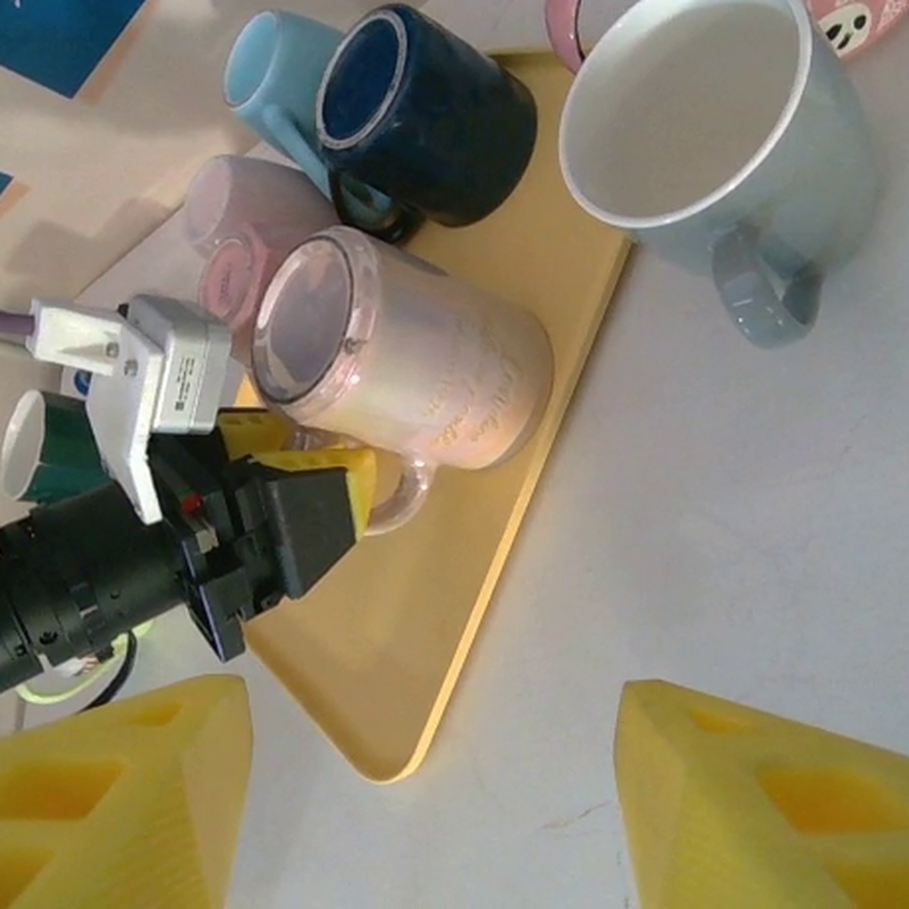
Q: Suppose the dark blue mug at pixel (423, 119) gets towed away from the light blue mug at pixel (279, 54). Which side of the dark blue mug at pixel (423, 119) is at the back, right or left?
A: Left
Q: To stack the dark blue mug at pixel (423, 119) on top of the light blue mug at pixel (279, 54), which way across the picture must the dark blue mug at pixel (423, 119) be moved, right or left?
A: Left
